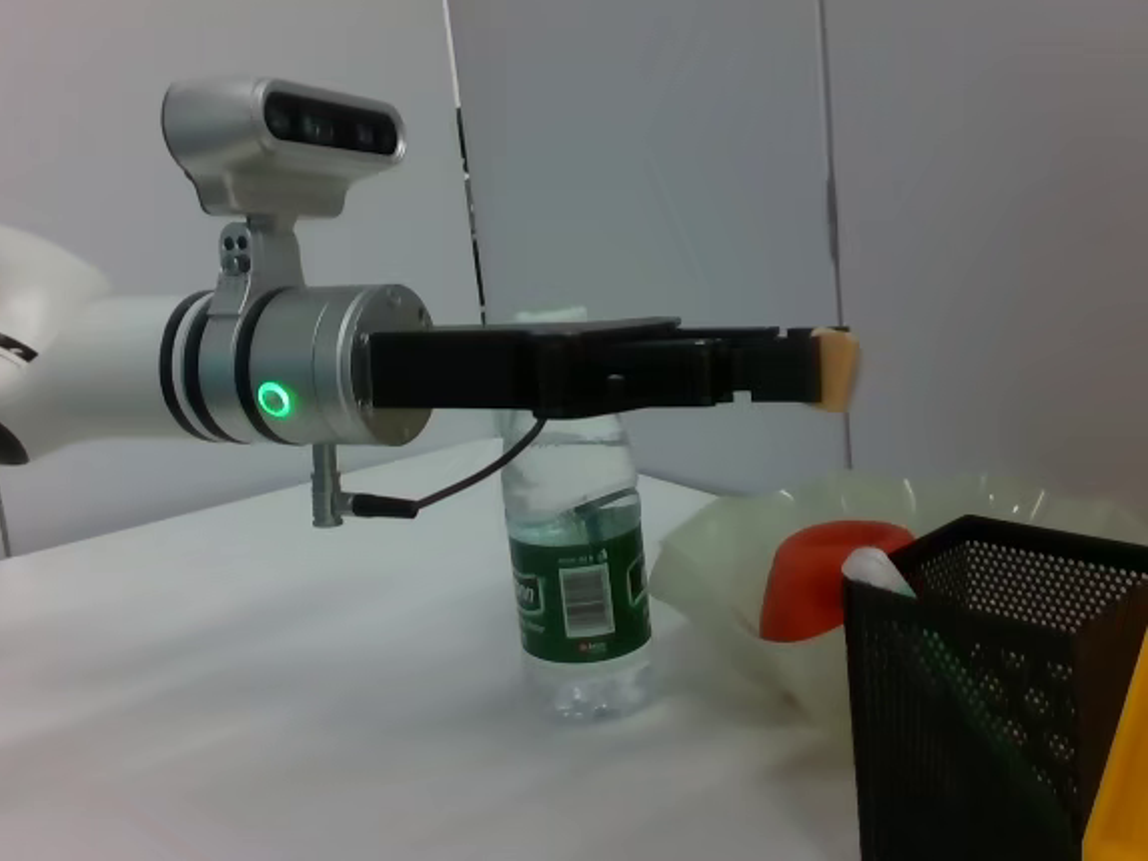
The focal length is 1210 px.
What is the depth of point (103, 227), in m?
0.900
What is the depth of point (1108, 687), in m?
0.332
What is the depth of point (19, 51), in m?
0.858
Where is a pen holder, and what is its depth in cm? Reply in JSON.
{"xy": [990, 681], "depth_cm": 33.8}
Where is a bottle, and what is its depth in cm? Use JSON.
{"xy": [571, 499], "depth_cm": 51.0}
